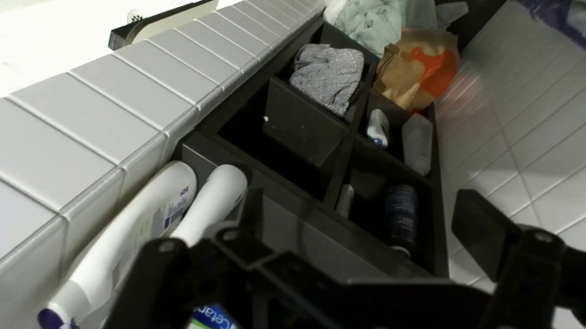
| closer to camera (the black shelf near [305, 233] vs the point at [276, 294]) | the point at [276, 294] |
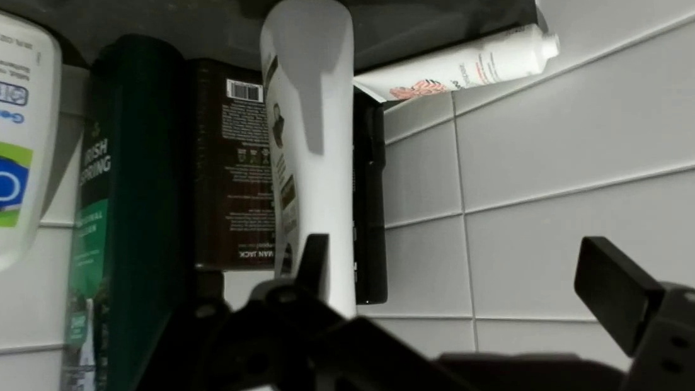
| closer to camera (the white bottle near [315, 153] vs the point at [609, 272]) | the point at [609, 272] |
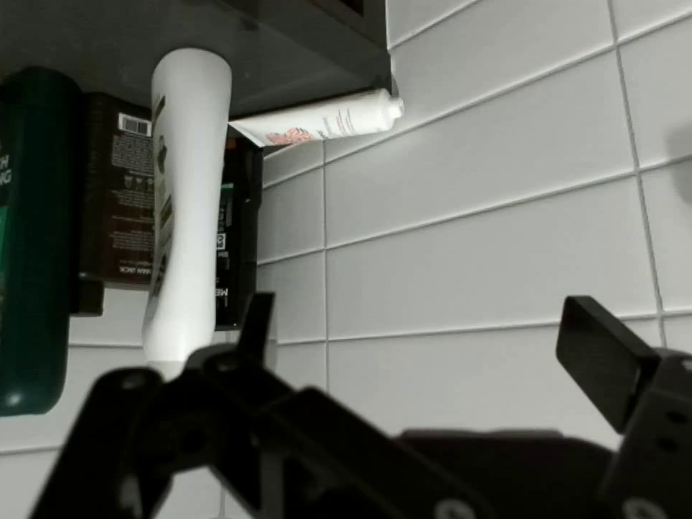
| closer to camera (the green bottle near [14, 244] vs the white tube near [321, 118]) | the green bottle |
